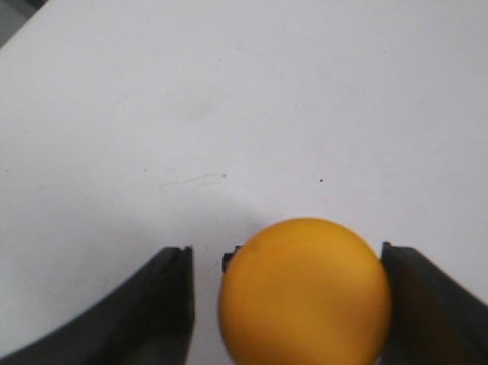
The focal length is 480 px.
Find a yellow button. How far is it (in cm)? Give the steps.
Pixel: (307, 292)
Opposite edges: (220, 308), (390, 308)
Span in pixels = 390 - 220 = 170 px
Actual span: about 3.8 cm
Distance = focal length * actual span / span in pixels = 480 * 3.8 / 170 = 10.7 cm
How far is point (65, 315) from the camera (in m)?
0.163
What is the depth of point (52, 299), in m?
0.163
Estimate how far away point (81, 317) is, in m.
0.083
